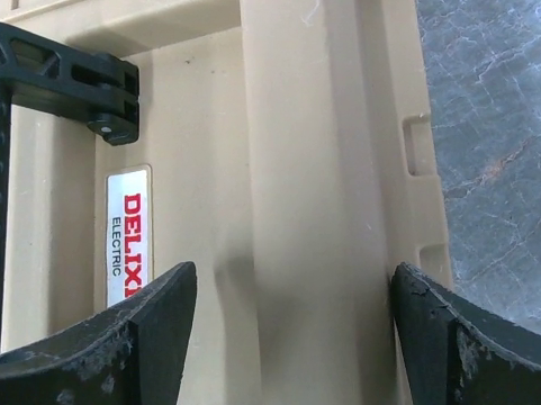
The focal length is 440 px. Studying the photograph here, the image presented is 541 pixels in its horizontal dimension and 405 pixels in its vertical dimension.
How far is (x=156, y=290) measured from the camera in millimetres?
118

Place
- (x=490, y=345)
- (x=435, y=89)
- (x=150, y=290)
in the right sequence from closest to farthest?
1. (x=490, y=345)
2. (x=150, y=290)
3. (x=435, y=89)

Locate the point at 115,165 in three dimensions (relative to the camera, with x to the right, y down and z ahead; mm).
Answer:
(-64, -15, 186)

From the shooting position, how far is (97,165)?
18.9 cm

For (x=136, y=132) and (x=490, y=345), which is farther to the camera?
(x=136, y=132)

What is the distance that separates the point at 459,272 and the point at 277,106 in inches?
9.30

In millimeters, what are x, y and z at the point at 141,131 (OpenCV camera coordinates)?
(-53, -29, 185)

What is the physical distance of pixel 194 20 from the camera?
0.572 feet

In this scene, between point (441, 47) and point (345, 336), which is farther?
point (441, 47)

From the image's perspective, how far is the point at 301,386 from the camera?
125 mm

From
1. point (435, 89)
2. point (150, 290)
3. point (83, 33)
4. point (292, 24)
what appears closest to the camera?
point (150, 290)

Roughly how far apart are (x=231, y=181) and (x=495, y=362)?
0.114 m

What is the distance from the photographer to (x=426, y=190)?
149 millimetres

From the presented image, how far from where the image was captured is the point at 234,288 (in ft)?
0.521

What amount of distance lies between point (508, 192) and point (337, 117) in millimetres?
238

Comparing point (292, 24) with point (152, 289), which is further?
point (292, 24)

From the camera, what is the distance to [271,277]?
0.135 metres

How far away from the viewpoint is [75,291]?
173mm

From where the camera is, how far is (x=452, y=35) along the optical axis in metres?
0.352

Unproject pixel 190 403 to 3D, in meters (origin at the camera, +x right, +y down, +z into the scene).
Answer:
(-0.028, 0.072, 0.156)

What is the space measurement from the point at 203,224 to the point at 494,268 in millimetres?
239

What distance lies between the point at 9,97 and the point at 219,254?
86mm

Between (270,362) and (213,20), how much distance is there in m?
0.127
